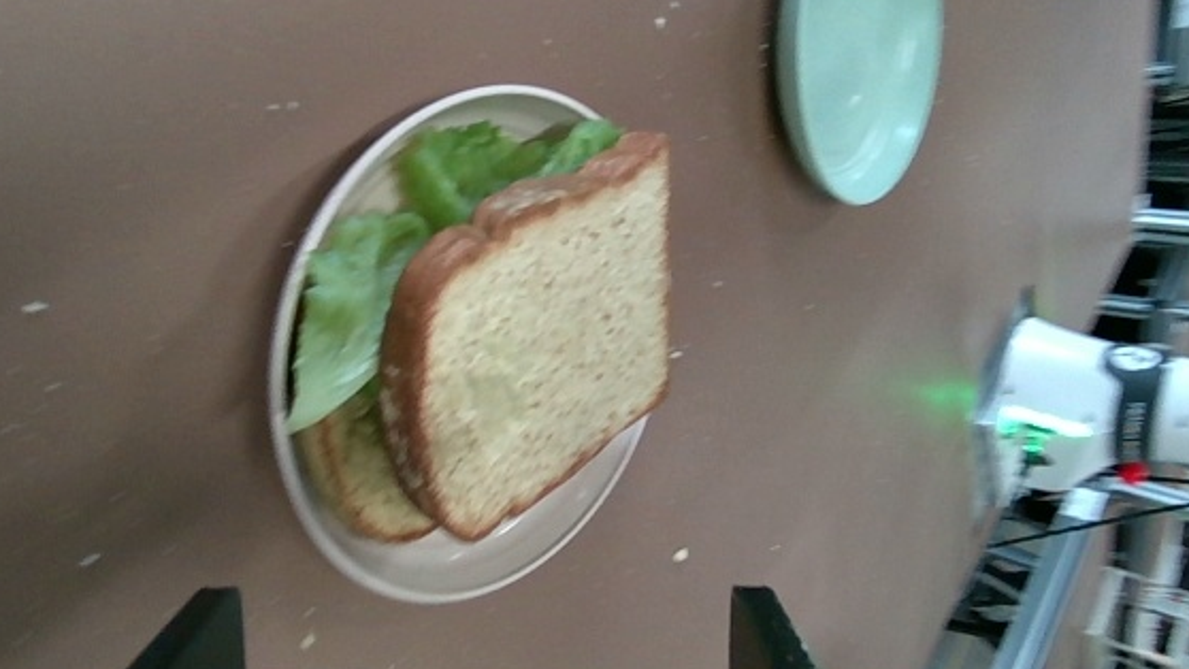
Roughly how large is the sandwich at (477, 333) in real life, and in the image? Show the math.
Real size ~ 14.9 cm
Endpoints: (477, 124), (477, 540)
Size in pixels = 540 - 124 = 416 px
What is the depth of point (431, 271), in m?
0.234
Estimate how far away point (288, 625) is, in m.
0.298
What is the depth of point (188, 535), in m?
0.265
